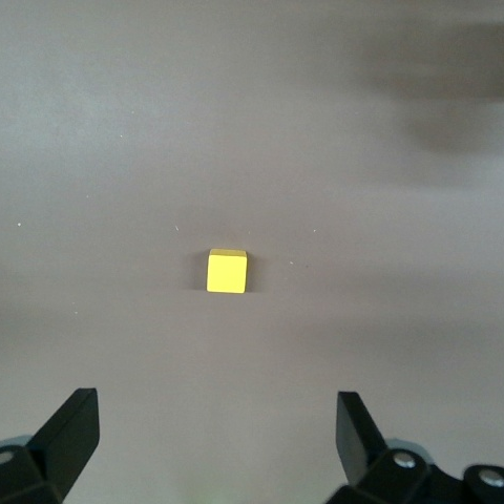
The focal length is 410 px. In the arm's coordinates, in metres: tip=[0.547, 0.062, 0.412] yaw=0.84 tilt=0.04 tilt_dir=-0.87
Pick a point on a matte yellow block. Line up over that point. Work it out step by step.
Matte yellow block: at (228, 265)
Where the gripper would land: (239, 251)
Error right in the picture ≈ -0.014 m
Error up in the picture ≈ -0.014 m
Picture right, in the arm's axes = (cos(yaw), sin(yaw)) = (cos(0.84), sin(0.84)) = (0.667, 0.745)
Picture up, in the arm's axes = (-sin(yaw), cos(yaw)) = (-0.745, 0.667)
Move = error right × picture right + error up × picture up = -0.014 × (0.667, 0.745) + (-0.014) × (-0.745, 0.667) = (0.001, -0.020) m
New position = tip + move = (0.547, 0.062) + (0.001, -0.020) = (0.548, 0.042) m
Length of the move = √(0.001² + (-0.020)²) = 0.02002 m
Lined up to begin with (within 0.02 m)? 0.02002 ≥ 0.02, so no
